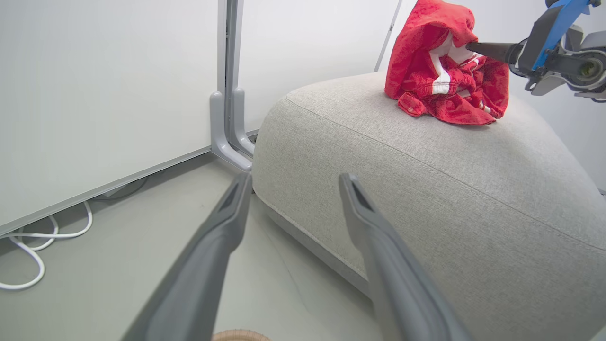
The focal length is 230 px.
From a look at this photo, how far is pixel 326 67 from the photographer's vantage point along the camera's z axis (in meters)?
1.002

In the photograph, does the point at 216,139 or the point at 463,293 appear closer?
the point at 463,293

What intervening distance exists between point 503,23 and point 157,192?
4.776 feet

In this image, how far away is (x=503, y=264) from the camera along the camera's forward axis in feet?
0.836

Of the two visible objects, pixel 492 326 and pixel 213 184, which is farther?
pixel 213 184

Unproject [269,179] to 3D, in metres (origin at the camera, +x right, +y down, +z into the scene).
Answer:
(-0.068, 0.032, 0.462)

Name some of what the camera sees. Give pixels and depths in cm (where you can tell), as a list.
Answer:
- red clothing [426, 71]: 37.1 cm
- white cable [42, 268]
- grey seat [450, 189]: 28.2 cm

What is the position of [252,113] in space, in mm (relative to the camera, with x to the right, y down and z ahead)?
(-172, -171, 785)

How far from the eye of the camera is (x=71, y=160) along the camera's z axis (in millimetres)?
427

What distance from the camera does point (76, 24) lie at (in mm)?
345

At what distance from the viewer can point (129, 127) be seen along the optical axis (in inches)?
19.16

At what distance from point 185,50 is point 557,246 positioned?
69.5cm

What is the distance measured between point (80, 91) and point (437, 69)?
0.609 metres

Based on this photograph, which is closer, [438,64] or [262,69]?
[438,64]

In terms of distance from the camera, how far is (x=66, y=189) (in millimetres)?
440

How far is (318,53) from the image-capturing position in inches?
35.60

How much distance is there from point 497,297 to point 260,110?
75.1 cm

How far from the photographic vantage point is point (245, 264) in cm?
50.1
